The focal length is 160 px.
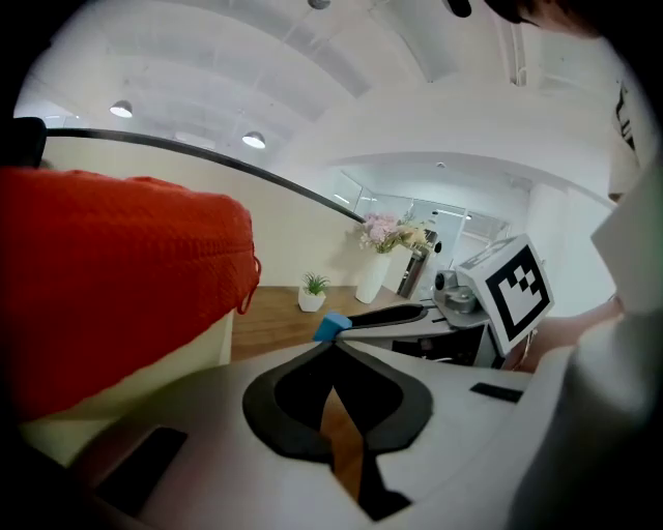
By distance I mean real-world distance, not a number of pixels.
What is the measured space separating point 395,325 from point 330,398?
14.0 cm

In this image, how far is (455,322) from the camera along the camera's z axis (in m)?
0.093

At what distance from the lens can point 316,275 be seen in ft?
1.629

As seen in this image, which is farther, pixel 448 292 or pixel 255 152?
pixel 255 152

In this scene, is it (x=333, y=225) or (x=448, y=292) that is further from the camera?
(x=333, y=225)

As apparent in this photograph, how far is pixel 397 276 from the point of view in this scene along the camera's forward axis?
3.053 ft

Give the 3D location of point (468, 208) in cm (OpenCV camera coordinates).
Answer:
(271.8, -110.0, 240.8)

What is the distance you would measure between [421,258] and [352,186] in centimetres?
296.5

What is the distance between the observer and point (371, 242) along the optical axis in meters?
0.427

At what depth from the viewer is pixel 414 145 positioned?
58.11 inches

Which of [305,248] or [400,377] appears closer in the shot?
[400,377]

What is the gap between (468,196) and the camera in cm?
237.4

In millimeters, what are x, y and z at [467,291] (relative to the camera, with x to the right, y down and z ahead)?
(120, 24, 111)

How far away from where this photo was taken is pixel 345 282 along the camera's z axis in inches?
23.87

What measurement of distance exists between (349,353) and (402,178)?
415.4 centimetres

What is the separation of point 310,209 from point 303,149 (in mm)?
3949

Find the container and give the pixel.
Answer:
(114, 278)

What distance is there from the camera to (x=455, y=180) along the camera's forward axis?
2437 millimetres
